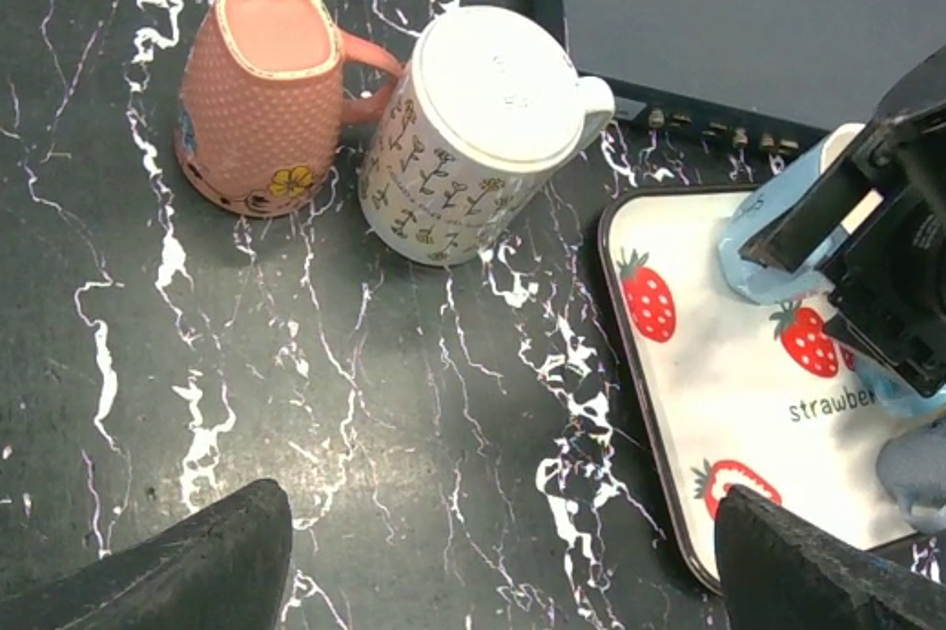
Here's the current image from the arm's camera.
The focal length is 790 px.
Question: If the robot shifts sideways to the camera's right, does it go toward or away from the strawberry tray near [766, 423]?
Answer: toward

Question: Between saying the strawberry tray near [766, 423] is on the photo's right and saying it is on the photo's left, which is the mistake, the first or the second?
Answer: the second

